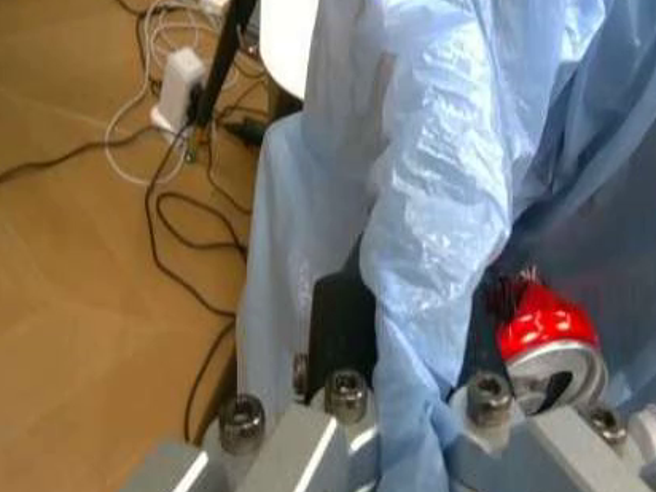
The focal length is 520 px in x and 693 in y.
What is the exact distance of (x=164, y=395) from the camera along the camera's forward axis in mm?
980

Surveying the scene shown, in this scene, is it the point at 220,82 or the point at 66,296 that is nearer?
the point at 66,296

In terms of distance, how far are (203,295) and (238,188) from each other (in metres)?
0.269

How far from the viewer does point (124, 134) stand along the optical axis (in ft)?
4.084

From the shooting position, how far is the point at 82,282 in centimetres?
102.6

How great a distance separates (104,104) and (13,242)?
0.366 meters

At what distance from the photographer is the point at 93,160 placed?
1.176 m

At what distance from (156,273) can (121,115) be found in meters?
0.354

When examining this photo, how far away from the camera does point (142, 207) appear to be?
1.165 metres

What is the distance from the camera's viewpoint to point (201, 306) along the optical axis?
110.3 centimetres

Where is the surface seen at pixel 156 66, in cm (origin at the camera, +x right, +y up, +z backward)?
(-45.4, 35.8, -139.6)

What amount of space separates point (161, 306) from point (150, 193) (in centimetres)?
23.1

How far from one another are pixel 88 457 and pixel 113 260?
0.319 metres

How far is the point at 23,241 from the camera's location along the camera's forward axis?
1.020 metres

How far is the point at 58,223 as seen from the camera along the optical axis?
3.498 feet

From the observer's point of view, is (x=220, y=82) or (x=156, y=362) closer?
(x=156, y=362)

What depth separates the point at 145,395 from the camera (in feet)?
3.173

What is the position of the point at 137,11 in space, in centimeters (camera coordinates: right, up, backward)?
(-53.4, 49.3, -147.8)

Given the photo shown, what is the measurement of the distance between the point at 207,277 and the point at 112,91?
1.500 ft

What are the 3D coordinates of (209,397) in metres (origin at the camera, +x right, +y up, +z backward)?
(-0.230, -0.223, -1.009)
